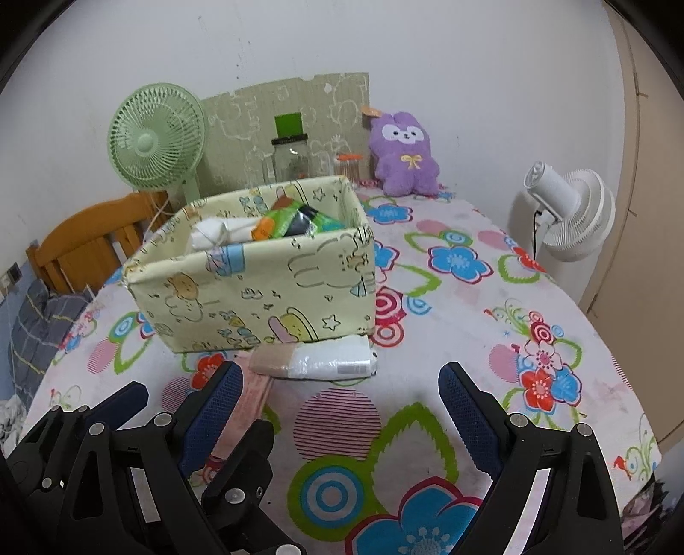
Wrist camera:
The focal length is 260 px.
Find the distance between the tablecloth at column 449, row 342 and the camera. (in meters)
0.201m
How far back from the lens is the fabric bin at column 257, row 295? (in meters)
0.175m
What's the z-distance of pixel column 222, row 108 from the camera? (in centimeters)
46.5cm
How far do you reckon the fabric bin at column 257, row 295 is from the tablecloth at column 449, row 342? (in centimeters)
15.4cm
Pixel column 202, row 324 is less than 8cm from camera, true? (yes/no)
No
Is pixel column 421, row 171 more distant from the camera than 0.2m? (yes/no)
Yes
